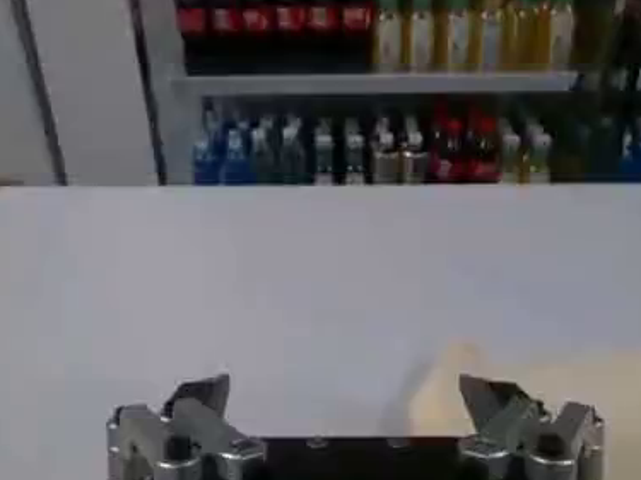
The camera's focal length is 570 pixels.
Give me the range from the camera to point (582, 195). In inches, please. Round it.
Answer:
It's roughly 21 inches from the lens.
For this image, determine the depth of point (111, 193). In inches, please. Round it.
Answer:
About 21 inches.
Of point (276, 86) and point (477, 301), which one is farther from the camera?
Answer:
I think point (276, 86).
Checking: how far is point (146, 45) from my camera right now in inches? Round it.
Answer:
About 45 inches.
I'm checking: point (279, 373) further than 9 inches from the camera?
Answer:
Yes
